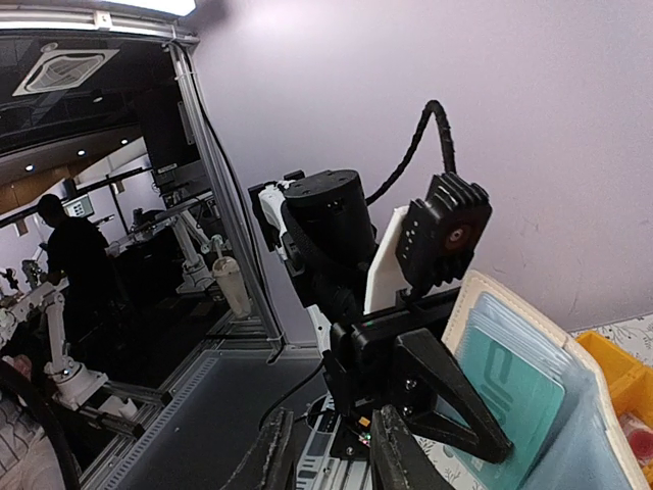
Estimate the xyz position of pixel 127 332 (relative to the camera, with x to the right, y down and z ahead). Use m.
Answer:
(-1.948, 0.860, 2.914)

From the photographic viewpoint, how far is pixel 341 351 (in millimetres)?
181

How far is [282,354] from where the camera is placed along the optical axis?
0.780m

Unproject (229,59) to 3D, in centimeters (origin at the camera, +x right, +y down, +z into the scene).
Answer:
(-19.5, -36.1, 60.1)

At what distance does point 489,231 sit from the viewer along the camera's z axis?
1.936 feet

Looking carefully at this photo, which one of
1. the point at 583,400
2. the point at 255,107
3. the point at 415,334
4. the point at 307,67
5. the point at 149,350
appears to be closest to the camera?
the point at 583,400

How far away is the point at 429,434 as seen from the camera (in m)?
0.163

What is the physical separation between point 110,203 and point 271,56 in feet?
11.457

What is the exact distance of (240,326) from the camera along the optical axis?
3.191ft

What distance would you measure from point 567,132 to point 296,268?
1.703 feet

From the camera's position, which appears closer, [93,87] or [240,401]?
[240,401]

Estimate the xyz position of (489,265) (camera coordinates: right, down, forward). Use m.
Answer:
(0.306, 0.043, 0.613)

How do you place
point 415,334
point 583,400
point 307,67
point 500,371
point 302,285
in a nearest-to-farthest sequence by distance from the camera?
point 583,400, point 500,371, point 415,334, point 302,285, point 307,67

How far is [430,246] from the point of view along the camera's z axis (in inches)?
6.00

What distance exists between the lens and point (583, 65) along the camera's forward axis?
1.398 feet

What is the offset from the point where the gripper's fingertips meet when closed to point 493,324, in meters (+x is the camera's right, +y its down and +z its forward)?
(0.070, -0.018, 0.043)

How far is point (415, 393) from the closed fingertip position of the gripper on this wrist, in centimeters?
9.4

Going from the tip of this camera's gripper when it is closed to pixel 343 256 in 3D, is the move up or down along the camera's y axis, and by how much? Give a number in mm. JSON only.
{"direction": "up", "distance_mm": 43}

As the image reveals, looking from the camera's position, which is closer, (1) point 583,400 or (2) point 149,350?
(1) point 583,400

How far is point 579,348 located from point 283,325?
0.737m

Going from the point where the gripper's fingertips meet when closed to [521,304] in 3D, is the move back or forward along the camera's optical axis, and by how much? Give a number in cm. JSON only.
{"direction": "forward", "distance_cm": 3.3}

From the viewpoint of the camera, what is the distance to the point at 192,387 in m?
0.736

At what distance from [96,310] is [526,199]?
3313mm

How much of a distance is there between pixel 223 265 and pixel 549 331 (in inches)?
36.92

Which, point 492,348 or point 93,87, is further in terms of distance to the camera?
point 93,87

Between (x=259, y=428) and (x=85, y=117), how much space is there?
16.506 feet

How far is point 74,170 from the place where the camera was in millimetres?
3612
